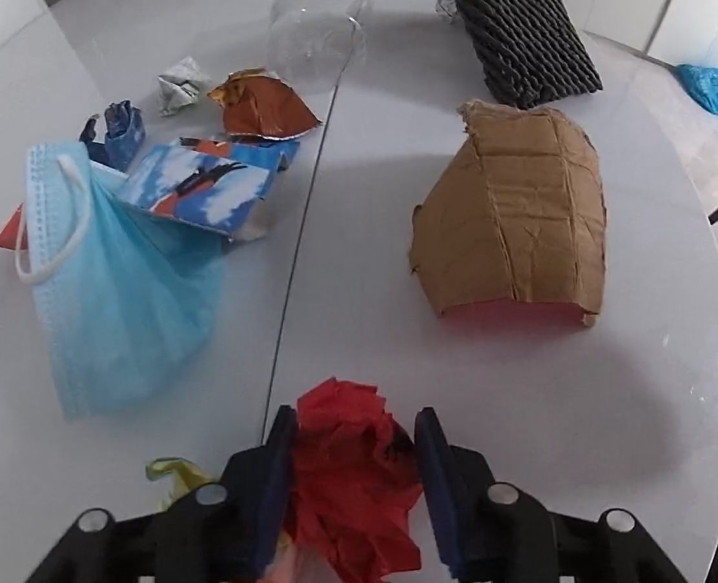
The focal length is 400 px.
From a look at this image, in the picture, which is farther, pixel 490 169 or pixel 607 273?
pixel 607 273

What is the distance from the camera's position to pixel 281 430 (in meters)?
0.10

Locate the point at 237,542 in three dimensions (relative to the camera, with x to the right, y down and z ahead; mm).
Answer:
(-23, 47, 62)

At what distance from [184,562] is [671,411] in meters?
0.20

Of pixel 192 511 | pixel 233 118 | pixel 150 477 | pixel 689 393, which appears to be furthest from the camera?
pixel 233 118

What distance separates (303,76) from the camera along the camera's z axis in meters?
0.23

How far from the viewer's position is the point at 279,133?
195 mm

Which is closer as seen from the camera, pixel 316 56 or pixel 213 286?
pixel 213 286

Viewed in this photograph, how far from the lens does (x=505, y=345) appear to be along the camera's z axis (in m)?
0.15

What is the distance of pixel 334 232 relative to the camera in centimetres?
17.7

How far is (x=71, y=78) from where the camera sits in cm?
27.6

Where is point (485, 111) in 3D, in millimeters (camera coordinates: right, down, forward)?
(49, -71, 139)

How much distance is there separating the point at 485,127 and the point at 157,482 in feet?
0.62

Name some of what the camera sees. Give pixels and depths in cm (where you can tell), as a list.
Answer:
- blue printed carton (207, 185): 12.7 cm
- white table (491, 424): 14.1 cm
- crumpled red paper (356, 475): 10.1 cm
- clear plastic bottle (317, 24)
- orange wrapper (265, 108): 19.6 cm
- blue face mask (117, 295): 11.3 cm

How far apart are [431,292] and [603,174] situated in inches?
5.42

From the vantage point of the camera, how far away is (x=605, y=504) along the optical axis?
12.3 centimetres

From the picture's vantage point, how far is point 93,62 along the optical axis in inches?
11.11

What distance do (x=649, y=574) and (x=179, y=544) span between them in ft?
0.29
